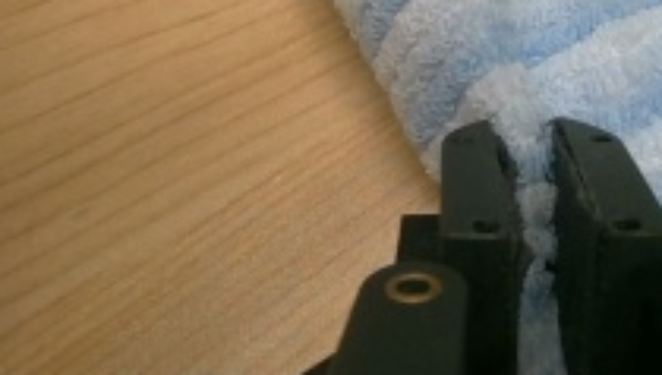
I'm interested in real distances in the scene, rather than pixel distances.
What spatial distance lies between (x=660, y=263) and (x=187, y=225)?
0.258ft

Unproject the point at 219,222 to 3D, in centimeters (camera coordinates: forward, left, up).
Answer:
(12.2, 1.8, -0.6)

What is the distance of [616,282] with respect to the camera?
2.84 inches

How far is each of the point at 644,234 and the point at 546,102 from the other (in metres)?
0.035

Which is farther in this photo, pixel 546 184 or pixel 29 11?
pixel 29 11

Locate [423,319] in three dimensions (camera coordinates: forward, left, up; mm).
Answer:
(65, -9, -12)

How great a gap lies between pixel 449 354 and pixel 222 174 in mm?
74

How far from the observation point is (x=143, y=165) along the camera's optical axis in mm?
128

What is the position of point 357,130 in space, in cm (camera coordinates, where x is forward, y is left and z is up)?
(12.7, -0.5, 1.1)

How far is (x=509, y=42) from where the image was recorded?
104 mm

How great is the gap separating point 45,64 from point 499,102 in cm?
9.0

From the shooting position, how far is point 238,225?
0.397ft

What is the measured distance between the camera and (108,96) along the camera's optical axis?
136mm

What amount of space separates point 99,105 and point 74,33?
1.9 cm

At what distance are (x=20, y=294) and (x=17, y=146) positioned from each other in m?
0.028

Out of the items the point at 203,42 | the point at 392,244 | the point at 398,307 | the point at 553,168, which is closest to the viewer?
the point at 398,307

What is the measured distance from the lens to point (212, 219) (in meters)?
0.122

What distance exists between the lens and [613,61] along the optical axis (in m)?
0.105

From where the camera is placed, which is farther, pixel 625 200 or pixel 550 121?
pixel 550 121

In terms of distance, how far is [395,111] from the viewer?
0.121 metres

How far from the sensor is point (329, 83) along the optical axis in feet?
0.434

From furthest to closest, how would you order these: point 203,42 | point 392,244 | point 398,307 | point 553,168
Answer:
1. point 203,42
2. point 392,244
3. point 553,168
4. point 398,307

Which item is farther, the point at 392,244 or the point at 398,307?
the point at 392,244
